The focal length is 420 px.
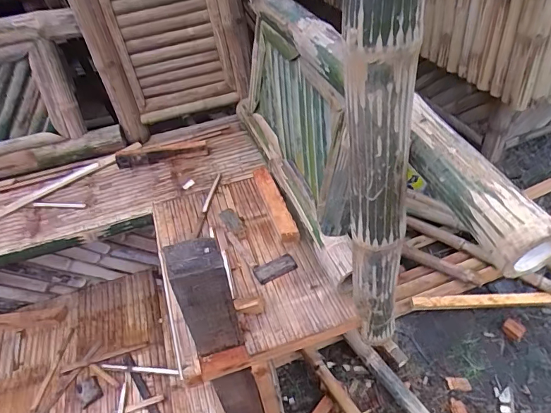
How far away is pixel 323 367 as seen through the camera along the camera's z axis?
165.0cm

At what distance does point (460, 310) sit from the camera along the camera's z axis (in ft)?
6.09

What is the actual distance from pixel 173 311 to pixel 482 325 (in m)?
1.40

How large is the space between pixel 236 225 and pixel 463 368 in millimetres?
1142

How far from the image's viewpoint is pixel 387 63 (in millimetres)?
570

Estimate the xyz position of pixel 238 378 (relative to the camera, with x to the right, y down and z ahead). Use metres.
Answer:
(-0.097, 0.455, 1.112)

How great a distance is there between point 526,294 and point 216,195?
4.828ft

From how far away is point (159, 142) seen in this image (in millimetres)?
1732

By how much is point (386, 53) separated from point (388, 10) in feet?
0.18

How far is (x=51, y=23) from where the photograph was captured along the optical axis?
1631 mm

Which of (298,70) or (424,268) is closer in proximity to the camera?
(298,70)

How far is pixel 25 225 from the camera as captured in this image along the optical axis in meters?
1.45

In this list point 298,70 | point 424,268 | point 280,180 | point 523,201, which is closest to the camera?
point 523,201

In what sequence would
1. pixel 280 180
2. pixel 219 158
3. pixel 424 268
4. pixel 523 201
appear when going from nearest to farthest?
pixel 523 201, pixel 280 180, pixel 219 158, pixel 424 268

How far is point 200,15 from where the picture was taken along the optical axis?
63.20 inches

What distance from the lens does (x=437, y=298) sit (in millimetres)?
1886

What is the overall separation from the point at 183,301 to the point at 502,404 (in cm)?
139.5

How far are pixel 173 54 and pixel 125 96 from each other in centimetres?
27.8

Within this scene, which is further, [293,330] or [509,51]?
[509,51]

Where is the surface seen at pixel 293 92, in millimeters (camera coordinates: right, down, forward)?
(54, -349, 1292)

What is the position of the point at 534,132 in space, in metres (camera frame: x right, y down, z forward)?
(1.390, -0.400, 2.263)

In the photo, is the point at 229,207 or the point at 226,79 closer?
the point at 229,207

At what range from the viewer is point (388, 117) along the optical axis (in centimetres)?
62.6
